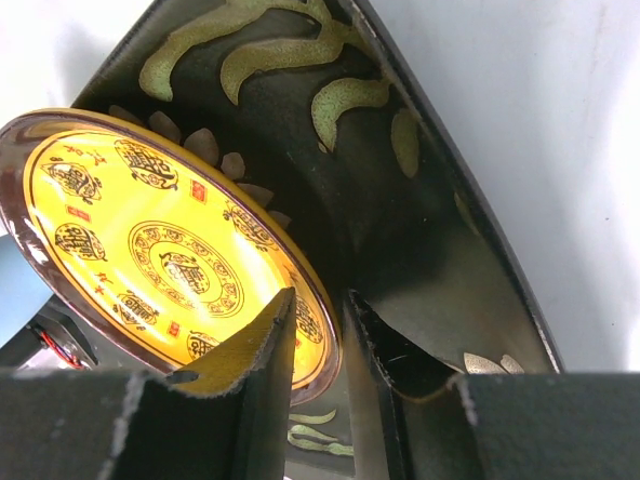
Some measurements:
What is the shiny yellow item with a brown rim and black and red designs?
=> a decorated plate
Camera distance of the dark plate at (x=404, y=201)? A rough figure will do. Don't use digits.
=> twelve centimetres
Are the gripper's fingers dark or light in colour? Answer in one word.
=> Dark
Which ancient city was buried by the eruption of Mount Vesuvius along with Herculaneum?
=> Pompeii
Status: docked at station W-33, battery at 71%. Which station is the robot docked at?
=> W-33
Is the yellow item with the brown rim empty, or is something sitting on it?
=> It is empty, with only printed designs on its surface.
